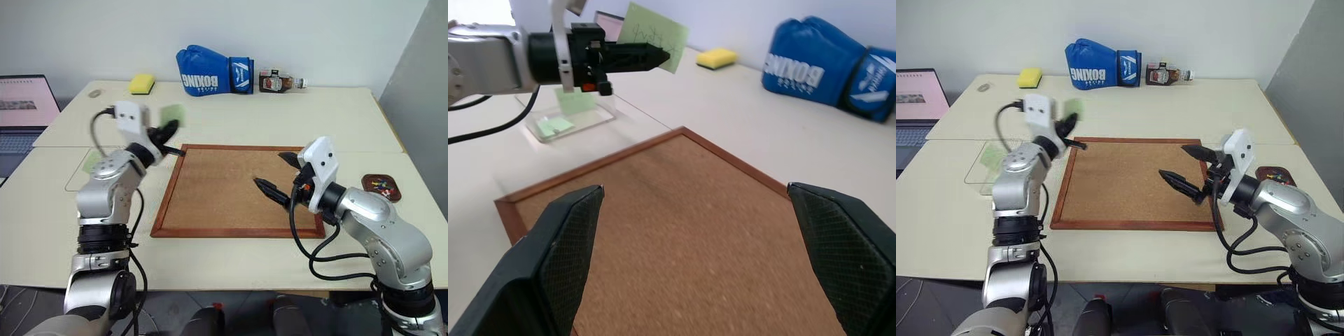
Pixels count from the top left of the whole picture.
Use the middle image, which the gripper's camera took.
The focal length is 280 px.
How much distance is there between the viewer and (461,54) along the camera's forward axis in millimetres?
239

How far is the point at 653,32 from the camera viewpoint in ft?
1.003

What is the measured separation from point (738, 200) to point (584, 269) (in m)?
0.276

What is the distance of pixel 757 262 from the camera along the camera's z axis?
10.33 inches

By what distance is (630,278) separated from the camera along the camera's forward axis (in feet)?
0.817

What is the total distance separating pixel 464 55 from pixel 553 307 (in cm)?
26.9

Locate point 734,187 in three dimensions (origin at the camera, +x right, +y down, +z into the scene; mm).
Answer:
(84, 27, 353)

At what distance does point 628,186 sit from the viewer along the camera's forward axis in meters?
0.354

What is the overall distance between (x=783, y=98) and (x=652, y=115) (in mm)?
300

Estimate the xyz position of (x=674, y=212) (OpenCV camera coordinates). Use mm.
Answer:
(7, 52, 316)

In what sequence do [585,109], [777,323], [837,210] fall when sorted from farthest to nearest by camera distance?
[585,109], [777,323], [837,210]

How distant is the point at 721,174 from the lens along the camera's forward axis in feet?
1.234

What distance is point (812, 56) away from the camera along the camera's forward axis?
57.2 centimetres

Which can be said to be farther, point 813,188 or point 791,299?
point 791,299

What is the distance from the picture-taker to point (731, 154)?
411 mm

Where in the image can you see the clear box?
(568, 119)

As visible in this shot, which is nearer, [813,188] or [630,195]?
[813,188]

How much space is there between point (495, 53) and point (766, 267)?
0.321 meters
